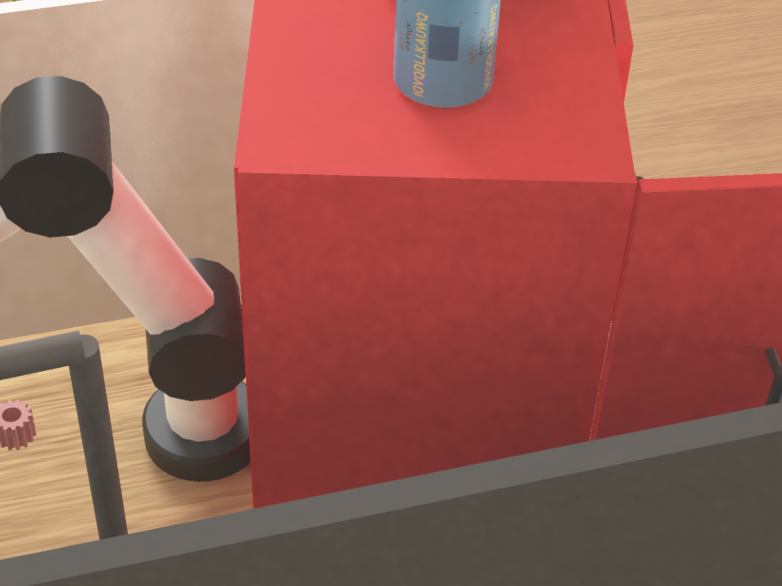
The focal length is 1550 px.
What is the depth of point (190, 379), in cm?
140.8
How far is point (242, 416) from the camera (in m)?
1.518
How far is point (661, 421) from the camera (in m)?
1.255
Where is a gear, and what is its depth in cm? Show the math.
Location: (16, 425)
Edges: (18, 400), (18, 449)
Apparent size = 449 − 400 = 49 px
Real size ≈ 3.6 cm
Distance = focal length × real size ÷ apparent size = 1550 × 3.6 ÷ 49 = 113.9 cm
